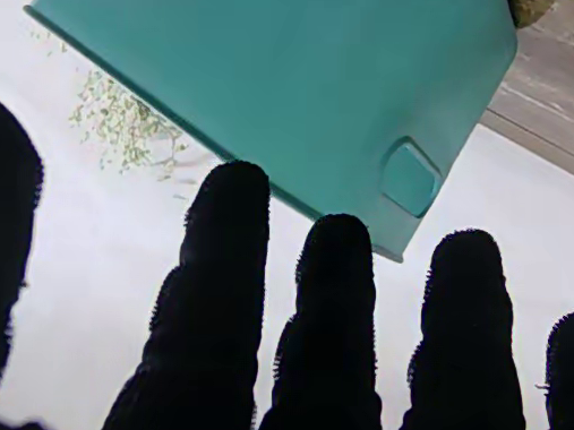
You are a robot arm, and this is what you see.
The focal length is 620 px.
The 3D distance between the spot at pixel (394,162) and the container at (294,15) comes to 8.0 centimeters.
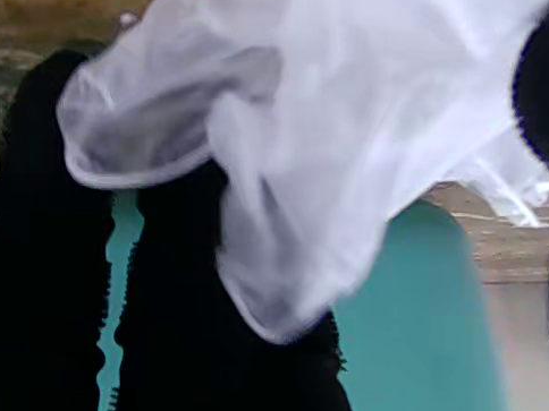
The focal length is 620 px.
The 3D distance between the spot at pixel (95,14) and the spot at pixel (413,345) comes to 14.0 centimeters.
